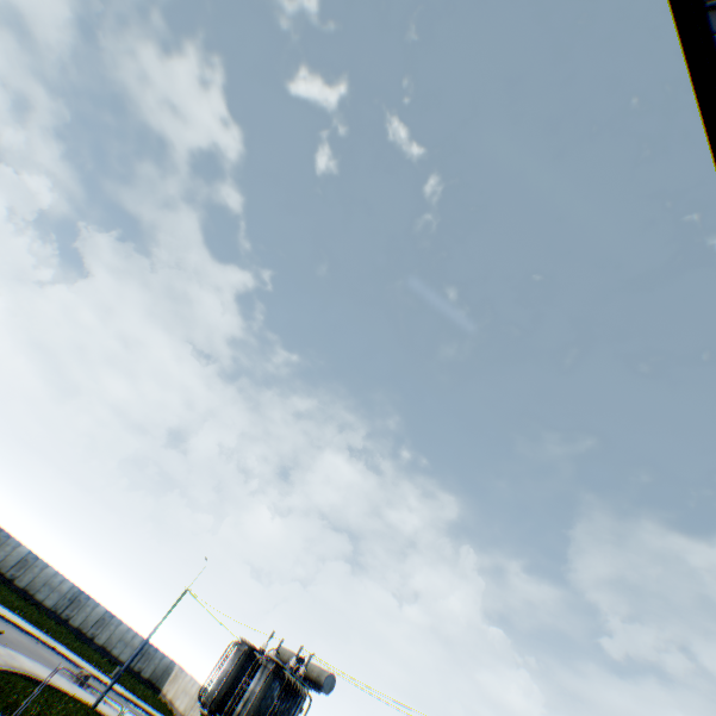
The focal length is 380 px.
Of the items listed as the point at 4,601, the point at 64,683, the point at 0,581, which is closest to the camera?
the point at 64,683

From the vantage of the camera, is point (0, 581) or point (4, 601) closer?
point (4, 601)

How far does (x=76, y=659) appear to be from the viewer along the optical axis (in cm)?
3287

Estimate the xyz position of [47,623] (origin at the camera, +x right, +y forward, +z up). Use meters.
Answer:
(-29.73, 36.89, -25.56)

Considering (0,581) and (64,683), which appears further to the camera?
(0,581)

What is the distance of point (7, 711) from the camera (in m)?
16.2

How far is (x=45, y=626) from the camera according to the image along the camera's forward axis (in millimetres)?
35694

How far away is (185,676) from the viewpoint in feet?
150

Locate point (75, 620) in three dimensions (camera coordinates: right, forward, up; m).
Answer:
(-31.43, 42.90, -29.37)

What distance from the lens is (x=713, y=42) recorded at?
6730 mm

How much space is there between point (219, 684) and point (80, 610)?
128 ft

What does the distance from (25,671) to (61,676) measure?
5402 mm

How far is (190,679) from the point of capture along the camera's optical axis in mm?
44926

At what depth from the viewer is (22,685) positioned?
18357 mm

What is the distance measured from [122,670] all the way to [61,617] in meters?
24.9

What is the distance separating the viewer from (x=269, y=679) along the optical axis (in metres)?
15.8

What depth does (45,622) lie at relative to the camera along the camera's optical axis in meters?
35.9

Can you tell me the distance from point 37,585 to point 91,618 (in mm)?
7079

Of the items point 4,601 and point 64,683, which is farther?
point 4,601

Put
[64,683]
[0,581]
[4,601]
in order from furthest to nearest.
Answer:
1. [0,581]
2. [4,601]
3. [64,683]

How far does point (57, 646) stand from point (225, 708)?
27760 mm

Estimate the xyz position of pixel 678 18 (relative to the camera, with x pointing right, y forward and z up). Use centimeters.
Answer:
(627, 740, 661)

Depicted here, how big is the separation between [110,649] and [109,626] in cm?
258
